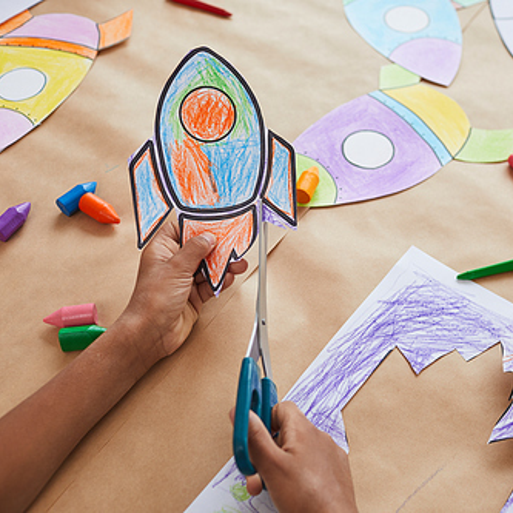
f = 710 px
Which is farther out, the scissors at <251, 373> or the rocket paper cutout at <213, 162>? rocket paper cutout
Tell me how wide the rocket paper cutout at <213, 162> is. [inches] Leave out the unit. 4.8
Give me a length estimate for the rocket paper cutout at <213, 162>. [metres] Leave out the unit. 0.180
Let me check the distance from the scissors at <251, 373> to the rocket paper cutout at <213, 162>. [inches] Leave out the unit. 7.1
